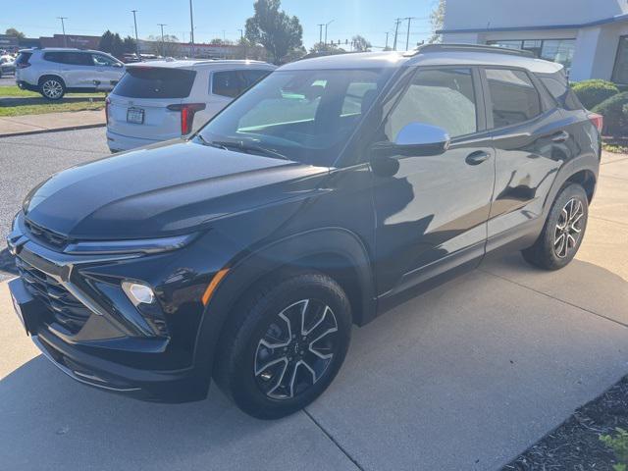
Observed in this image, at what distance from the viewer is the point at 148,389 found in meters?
2.15

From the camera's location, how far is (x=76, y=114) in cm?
1443

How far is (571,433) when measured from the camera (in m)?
2.51

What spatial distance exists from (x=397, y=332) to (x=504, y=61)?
2.16m

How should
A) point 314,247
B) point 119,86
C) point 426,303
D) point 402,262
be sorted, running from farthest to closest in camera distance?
point 119,86, point 426,303, point 402,262, point 314,247

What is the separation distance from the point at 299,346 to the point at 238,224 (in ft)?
2.56

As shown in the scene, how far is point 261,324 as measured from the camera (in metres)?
2.32

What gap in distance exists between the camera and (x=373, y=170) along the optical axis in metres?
2.70

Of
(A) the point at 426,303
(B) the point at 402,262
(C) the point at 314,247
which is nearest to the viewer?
(C) the point at 314,247

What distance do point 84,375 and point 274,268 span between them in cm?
97

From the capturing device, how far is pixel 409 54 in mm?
3127

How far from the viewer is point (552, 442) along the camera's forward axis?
2465 mm

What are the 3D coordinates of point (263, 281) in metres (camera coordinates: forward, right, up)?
(2.33, -0.24, -0.21)

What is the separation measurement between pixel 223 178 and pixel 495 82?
2.16 metres

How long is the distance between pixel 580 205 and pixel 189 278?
374 cm

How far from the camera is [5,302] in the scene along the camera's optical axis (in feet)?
12.3

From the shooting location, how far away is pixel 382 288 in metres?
2.90

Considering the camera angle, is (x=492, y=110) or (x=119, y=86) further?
(x=119, y=86)

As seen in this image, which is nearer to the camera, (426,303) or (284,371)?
(284,371)

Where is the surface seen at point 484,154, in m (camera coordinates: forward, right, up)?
(3.32, 1.13, 0.54)

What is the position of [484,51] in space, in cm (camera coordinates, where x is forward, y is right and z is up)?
(371, 127, 137)

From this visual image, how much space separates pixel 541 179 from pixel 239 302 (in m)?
2.71

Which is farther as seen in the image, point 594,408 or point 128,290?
point 594,408
